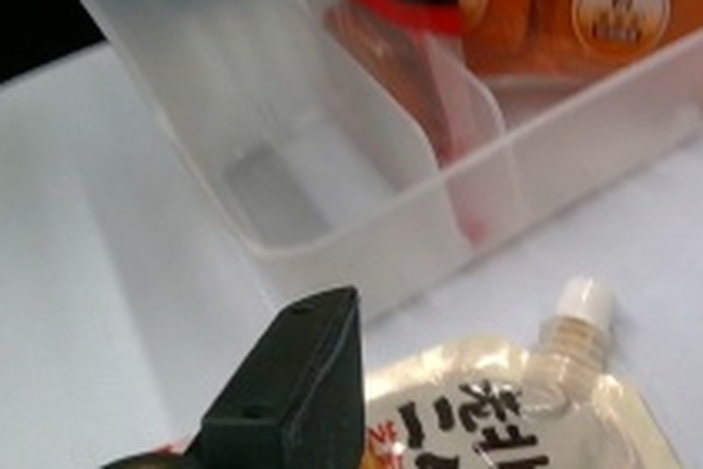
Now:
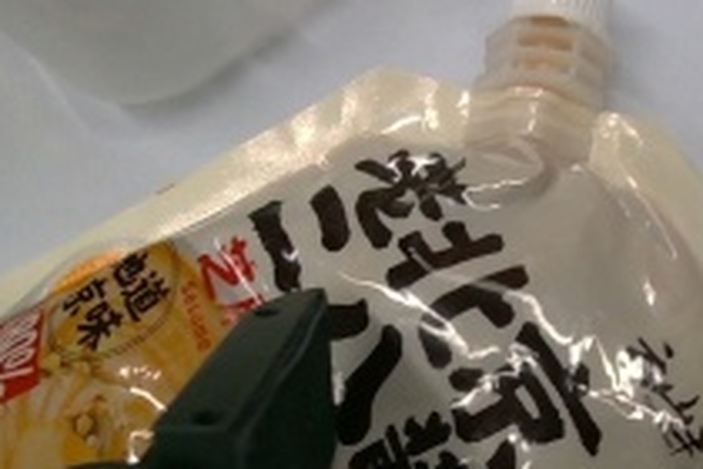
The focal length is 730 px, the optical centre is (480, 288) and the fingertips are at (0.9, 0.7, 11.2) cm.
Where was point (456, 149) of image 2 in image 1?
[517, 383]
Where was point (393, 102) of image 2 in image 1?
[483, 350]
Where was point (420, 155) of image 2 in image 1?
[495, 385]
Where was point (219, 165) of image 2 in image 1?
[378, 373]
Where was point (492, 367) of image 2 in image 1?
out of view
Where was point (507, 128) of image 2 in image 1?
[547, 377]
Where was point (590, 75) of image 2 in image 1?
[596, 353]
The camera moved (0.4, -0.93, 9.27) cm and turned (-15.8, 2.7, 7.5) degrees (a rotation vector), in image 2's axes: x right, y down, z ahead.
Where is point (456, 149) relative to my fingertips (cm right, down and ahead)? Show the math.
Match in image 1: (517, 383)
Lens distortion: small
With the camera's turn undone = (517, 383) rotated by (15.8, -2.7, -7.5) degrees = (481, 178)
Shift in y = 178 − 149 = 29 px
Pixels from centre = 178 − 288 = -110 px
Depth = (focal length × move down − pixels from centre × move ahead) / shift = (730 × (-0.93) − (-110) × 9.27) / 29 = (-678.9 − (-1019.7)) / 29 = 340.8 / 29 = 11.8 cm
Right of the camera = (x − centre x) × depth / focal length = (456 − 480) × 11.8 / 730 = -0.4 cm
Down from the camera = (y − centre y) × depth / focal length = (149 − 288) × 11.8 / 730 = -2.2 cm
From the fingertips = (right, down, depth) − fingertips = (-0.4, -2.2, 11.8) − (0.9, 0.7, 11.2) = (-1.3, -2.9, 0.6) cm
Would closing now pinch that exact spot? no
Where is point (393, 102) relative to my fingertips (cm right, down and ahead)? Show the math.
Match in image 1: (483, 350)
Lens distortion: small
With the camera's turn undone = (483, 350) rotated by (15.8, -2.7, -7.5) degrees = (443, 149)
Shift in x = 443 − 393 = 50 px
Pixels from centre = 443 − 480 = -37 px
Depth = (focal length × move right − pixels from centre × move ahead) / shift = (730 × 0.4 − (-37) × 9.27) / 50 = (292 − (-342.99)) / 50 = 634.99 / 50 = 12.7 cm
Right of the camera = (x − centre x) × depth / focal length = (393 − 480) × 12.7 / 730 = -1.5 cm
Down from the camera = (y − centre y) × depth / focal length = (102 − 288) × 12.7 / 730 = -3.2 cm
From the fingertips = (right, down, depth) − fingertips = (-1.5, -3.2, 12.7) − (0.9, 0.7, 11.2) = (-2.4, -3.9, 1.5) cm
Would closing now pinch that exact spot? no
